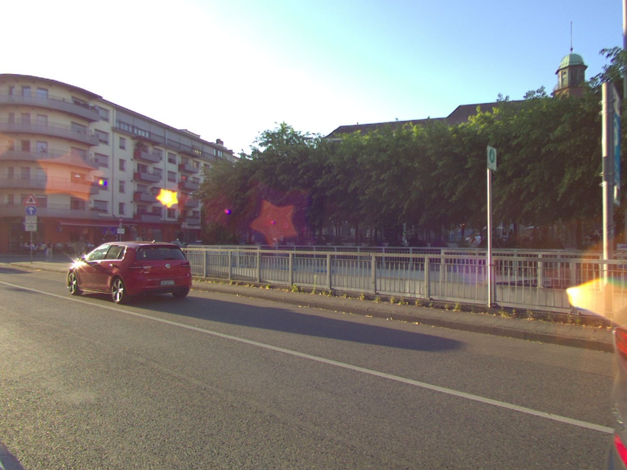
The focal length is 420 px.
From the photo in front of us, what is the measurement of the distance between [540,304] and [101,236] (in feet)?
193

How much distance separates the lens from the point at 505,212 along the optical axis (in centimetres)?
1810

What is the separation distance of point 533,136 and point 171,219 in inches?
2317

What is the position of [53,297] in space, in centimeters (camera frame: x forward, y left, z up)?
(1123, 686, -159)

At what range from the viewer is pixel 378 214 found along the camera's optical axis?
75.0 feet

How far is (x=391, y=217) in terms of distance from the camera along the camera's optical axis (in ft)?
74.5

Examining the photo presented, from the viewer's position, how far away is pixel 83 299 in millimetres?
10684

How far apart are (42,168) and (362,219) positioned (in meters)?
38.5

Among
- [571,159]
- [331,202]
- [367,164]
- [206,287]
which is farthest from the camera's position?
[331,202]

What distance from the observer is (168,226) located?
6482 cm

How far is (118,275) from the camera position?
385 inches

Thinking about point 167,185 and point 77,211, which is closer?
point 77,211

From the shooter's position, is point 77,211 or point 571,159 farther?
point 77,211

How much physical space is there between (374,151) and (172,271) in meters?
17.1

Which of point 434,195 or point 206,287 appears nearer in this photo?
point 206,287

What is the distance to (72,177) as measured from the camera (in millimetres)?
48610

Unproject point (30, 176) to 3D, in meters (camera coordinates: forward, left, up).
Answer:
(44.88, 29.98, 6.05)

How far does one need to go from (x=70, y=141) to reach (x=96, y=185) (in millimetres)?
5347

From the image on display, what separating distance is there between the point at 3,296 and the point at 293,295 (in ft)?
25.3

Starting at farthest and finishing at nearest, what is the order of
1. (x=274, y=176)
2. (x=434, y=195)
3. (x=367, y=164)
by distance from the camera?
(x=274, y=176) → (x=367, y=164) → (x=434, y=195)

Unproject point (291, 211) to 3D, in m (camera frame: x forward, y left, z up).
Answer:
(26.88, 1.39, 1.49)

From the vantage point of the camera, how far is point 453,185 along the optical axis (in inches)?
775

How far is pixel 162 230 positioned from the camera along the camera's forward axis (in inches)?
2501
